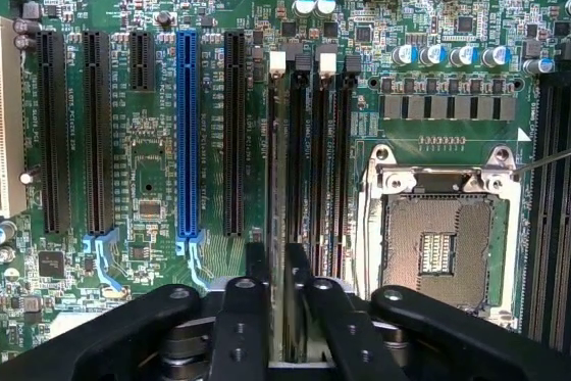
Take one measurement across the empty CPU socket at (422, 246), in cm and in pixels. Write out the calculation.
Actual size ≈ 4.9 cm
Endpoints: (385, 242), (486, 253)
Size in the image = sqrt((486 - 385)^2 + (253 - 242)^2) = 102 px
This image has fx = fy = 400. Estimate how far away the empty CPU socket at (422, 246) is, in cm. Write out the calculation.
Depth = focal length * actual size / size in the image = 400 * 4.9 / 102 = 19.2 cm
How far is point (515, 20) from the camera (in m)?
0.181
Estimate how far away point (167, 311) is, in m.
0.094
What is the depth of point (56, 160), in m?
0.181
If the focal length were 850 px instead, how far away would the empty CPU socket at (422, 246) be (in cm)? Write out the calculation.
Depth = focal length * actual size / size in the image = 850 * 4.9 / 102 = 40.8 cm
